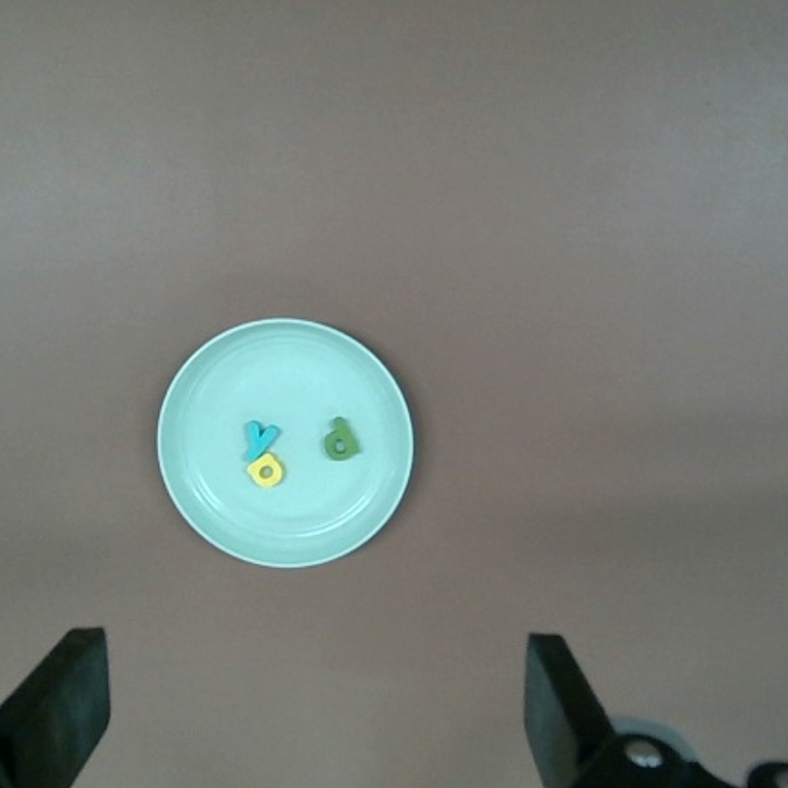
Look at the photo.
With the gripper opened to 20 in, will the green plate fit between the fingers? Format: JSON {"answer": true}
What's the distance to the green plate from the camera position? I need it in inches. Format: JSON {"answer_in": 22.8}
